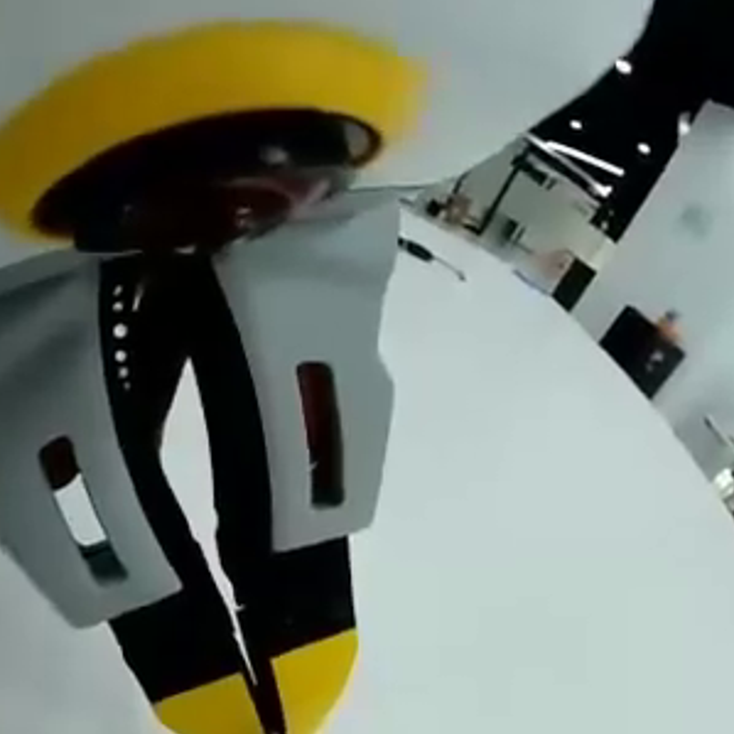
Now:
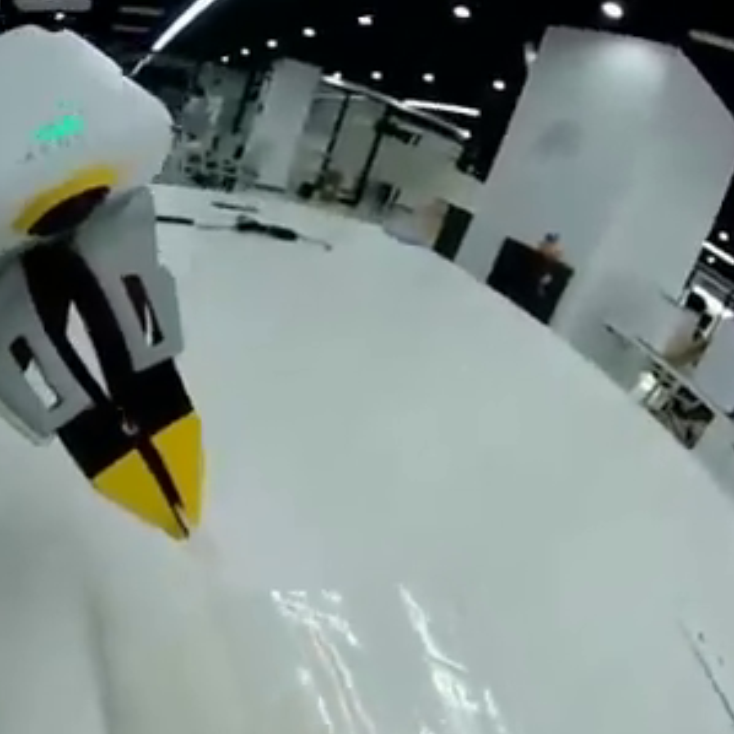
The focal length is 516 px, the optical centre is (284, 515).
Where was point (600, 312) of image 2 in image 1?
[704, 406]
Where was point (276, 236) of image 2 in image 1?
[412, 253]
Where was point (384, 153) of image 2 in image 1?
[516, 189]
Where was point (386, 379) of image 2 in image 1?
[512, 454]
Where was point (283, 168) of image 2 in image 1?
[415, 181]
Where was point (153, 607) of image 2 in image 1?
hidden
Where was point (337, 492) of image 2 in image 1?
[448, 598]
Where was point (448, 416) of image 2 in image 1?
[567, 513]
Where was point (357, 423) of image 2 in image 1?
[478, 507]
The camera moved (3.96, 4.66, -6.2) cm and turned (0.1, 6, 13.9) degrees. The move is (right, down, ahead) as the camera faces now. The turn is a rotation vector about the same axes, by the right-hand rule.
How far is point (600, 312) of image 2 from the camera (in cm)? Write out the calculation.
Match in image 1: (704, 406)
Lens distortion: too large to triangulate
Estimated depth ~ 211.4 cm
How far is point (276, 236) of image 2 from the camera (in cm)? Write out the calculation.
Match in image 1: (412, 253)
Lens distortion: too large to triangulate
Estimated depth ~ 96.8 cm
